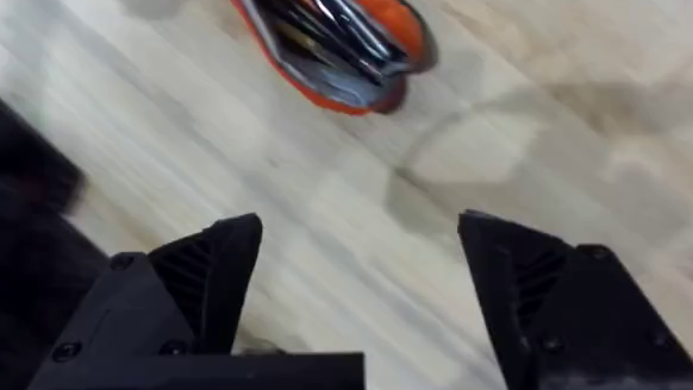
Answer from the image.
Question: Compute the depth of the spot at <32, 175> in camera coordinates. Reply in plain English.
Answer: Maybe 0.527 m.

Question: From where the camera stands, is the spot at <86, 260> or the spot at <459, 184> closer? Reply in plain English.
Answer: The spot at <459, 184> is nearer.

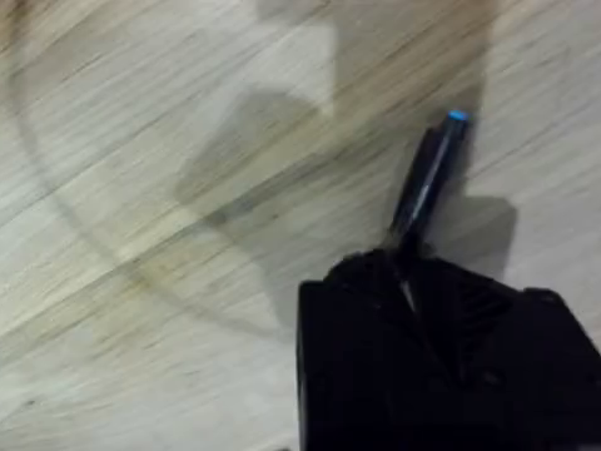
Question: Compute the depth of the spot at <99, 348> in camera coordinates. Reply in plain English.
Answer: Maybe 0.241 m.

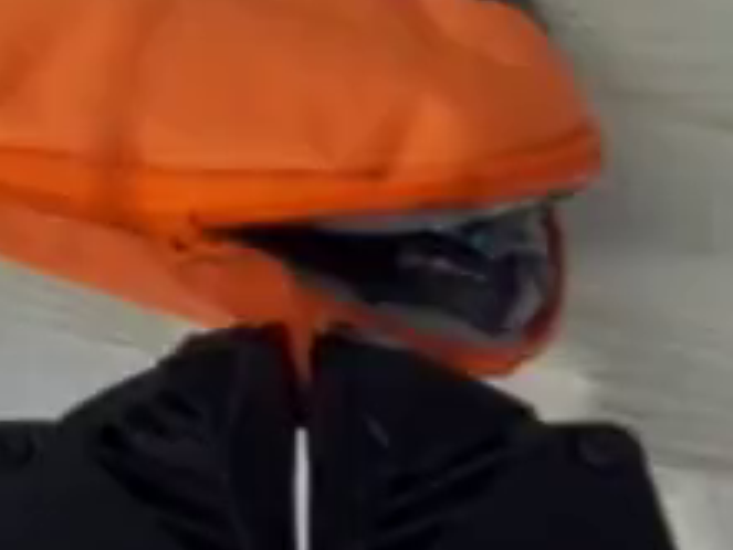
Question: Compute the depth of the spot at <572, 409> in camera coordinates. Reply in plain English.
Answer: Maybe 0.320 m.

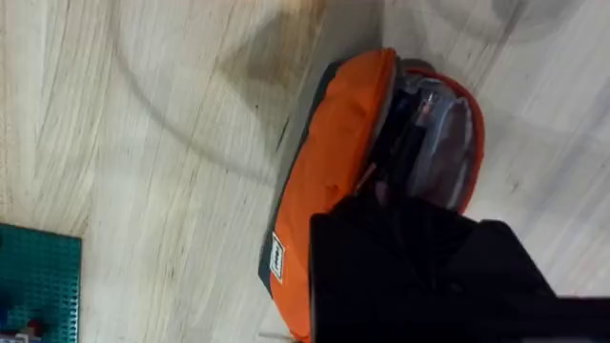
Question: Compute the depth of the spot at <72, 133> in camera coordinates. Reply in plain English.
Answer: Maybe 0.276 m.

